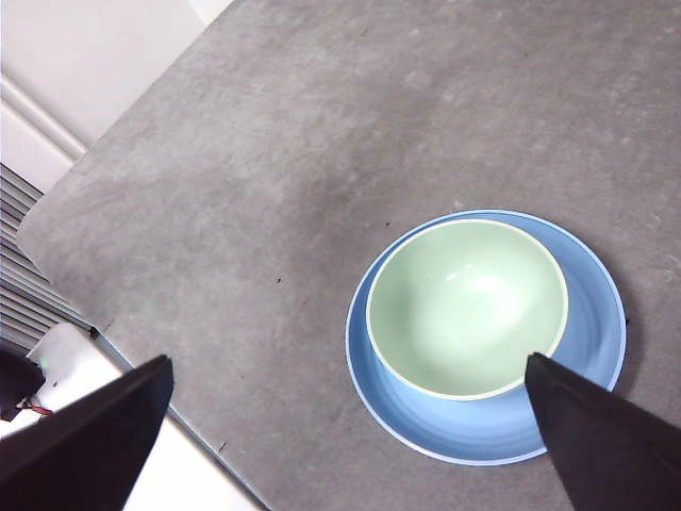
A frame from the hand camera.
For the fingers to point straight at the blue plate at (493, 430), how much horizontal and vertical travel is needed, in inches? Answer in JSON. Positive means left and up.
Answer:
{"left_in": -3.9, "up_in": -6.3}
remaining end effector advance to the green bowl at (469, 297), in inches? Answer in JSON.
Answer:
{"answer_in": 9.7}
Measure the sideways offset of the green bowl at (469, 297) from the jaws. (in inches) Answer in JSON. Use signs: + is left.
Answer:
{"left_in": -3.8}
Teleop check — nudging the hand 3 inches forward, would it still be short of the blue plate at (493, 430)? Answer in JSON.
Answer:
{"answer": true}
